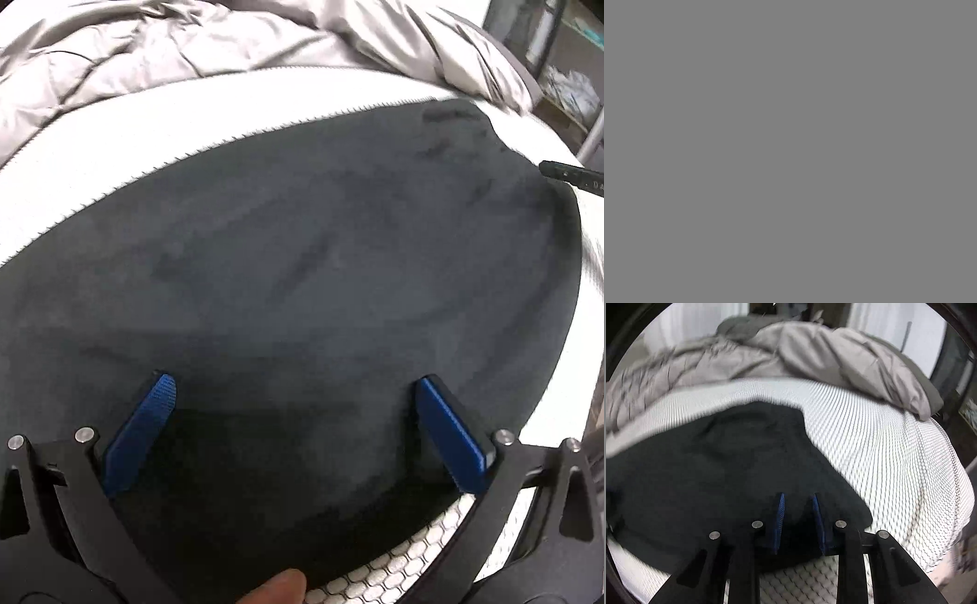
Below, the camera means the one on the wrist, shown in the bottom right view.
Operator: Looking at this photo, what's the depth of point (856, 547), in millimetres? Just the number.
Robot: 64
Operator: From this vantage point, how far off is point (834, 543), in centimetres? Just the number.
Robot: 7.3
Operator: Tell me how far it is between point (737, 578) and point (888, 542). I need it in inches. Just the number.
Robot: 3.3
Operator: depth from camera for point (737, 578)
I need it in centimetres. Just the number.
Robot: 4.3
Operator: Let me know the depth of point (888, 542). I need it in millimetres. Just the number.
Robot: 64
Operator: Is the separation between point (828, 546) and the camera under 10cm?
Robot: yes
